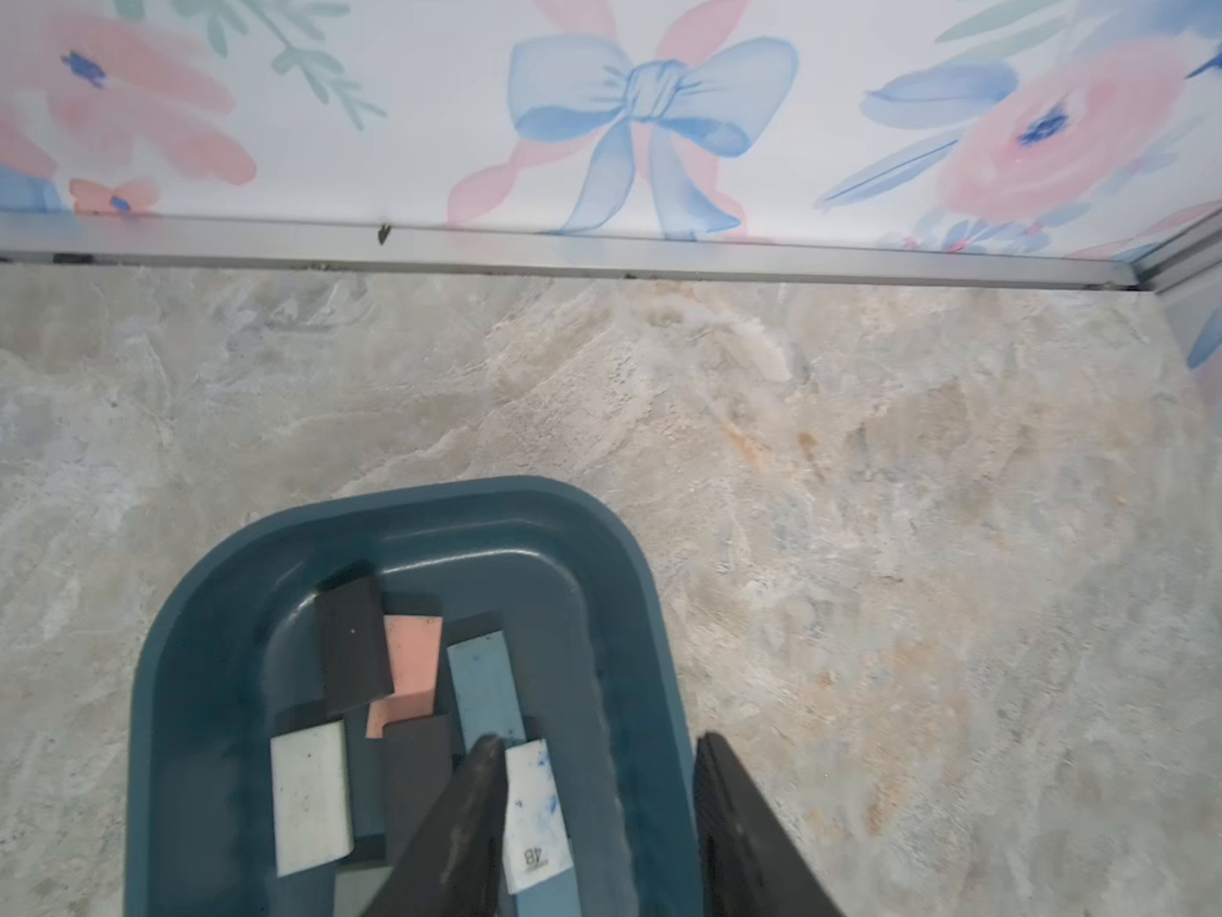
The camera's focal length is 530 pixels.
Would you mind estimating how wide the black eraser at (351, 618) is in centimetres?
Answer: The black eraser at (351, 618) has a width of 2.7 centimeters.
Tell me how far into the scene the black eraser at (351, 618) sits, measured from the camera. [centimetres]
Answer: From the look of it, the black eraser at (351, 618) is 21.3 centimeters from the camera.
